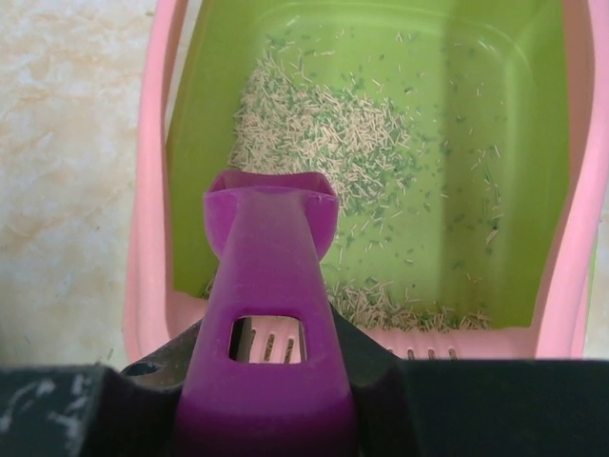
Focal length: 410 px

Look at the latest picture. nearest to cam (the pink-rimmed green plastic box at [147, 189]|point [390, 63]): The pink-rimmed green plastic box at [147, 189].
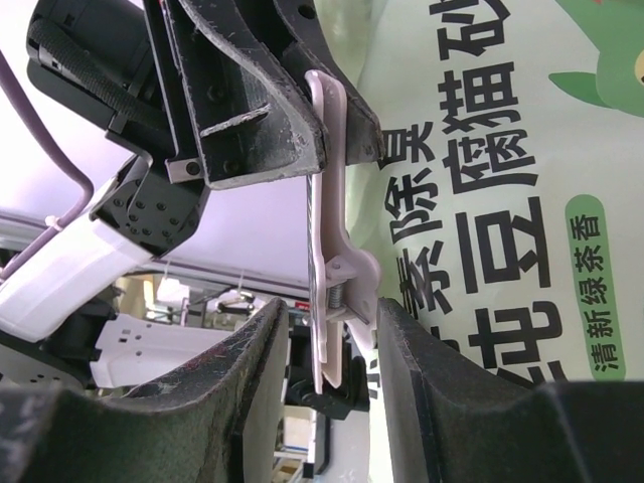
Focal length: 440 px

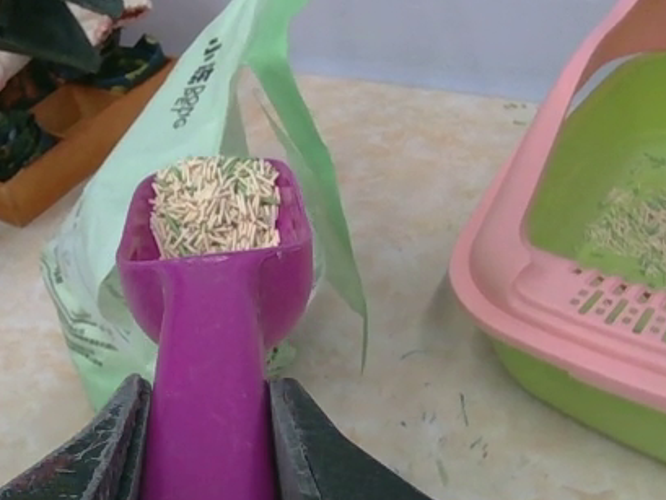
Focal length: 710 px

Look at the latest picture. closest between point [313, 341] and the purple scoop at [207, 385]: The purple scoop at [207, 385].
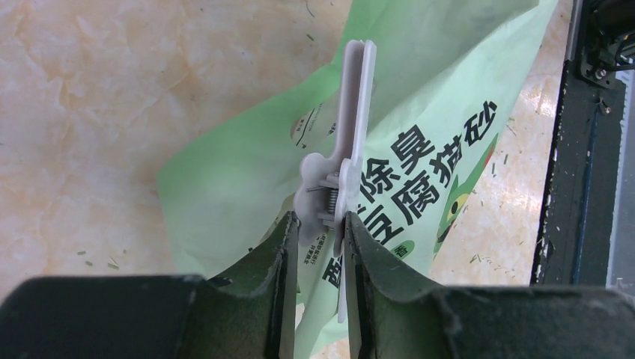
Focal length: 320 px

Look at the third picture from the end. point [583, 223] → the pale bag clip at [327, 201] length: 3.1 inches.
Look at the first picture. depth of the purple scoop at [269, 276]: 3.8 inches.
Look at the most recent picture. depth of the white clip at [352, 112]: 6.0 inches.
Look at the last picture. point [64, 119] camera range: 10.4 inches.
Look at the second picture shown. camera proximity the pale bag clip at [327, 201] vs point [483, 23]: The pale bag clip at [327, 201].
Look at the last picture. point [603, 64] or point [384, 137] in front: Point [384, 137].
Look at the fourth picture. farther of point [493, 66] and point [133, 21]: Point [133, 21].
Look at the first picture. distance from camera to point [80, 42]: 14.9 inches.
